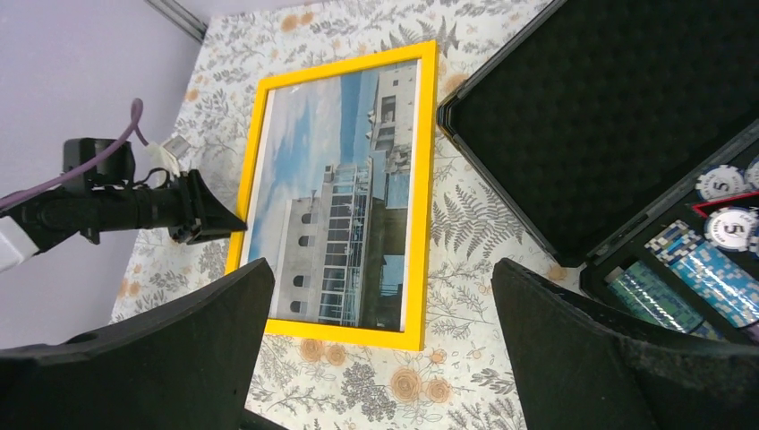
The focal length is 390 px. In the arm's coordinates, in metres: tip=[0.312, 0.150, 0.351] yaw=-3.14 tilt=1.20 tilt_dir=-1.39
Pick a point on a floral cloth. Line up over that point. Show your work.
Floral cloth: pixel (328, 385)
Going straight down, the gripper lands at: (507, 310)
Error right in the image ≈ -0.242 m
Error up in the image ≈ -0.094 m
Image right, in the arm's axes = (cos(yaw), sin(yaw)) = (cos(-3.14), sin(-3.14)) = (-1.000, -0.002)
Image up, in the arm's axes = (-sin(yaw), cos(yaw)) = (0.002, -1.000)
Move = error right × image right + error up × image up = -0.242 × (-1.000, -0.002) + (-0.094) × (0.002, -1.000) = (0.242, 0.094) m
Goal = tip + move = (0.312, 0.150) + (0.242, 0.094) = (0.554, 0.244) m
Length of the move = √(0.242² + 0.094²) = 0.260 m
Lined up to begin with (within 0.02 m)? 0.260 ≥ 0.02, so no
